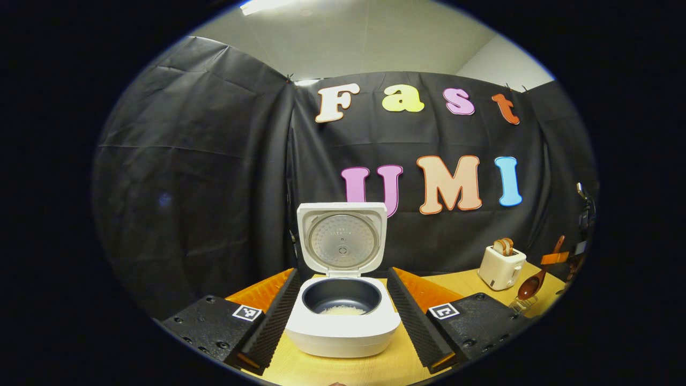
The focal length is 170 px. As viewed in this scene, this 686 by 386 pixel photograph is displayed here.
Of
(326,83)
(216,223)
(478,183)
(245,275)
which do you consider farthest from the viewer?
(326,83)

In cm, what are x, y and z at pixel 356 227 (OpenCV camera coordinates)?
(3.2, 9.0, 42.3)

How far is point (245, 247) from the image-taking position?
645 mm

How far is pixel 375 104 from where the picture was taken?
87.0 cm

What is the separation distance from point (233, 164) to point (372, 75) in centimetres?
106.4

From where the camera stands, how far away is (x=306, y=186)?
89.7 cm

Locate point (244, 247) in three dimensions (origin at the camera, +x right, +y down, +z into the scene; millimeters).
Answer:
(-437, 261, 637)

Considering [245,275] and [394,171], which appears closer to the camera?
[245,275]

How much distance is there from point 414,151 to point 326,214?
0.631m

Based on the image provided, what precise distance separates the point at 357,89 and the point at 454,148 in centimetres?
72.7

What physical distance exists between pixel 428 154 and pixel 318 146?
621 mm

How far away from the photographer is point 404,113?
817 millimetres

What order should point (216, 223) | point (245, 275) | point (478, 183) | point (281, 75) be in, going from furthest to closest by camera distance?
point (281, 75)
point (478, 183)
point (245, 275)
point (216, 223)

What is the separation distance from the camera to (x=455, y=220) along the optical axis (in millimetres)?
729

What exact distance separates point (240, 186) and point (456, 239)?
3.544ft

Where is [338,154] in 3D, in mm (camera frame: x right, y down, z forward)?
(-28, -261, 939)

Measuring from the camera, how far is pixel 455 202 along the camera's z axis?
0.734 meters

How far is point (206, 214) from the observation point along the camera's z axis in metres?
0.485

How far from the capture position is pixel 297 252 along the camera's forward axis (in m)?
0.875

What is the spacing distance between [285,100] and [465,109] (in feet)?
3.760

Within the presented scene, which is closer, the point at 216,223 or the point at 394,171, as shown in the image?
the point at 216,223

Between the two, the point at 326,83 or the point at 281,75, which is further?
the point at 326,83

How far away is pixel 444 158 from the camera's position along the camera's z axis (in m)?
0.757
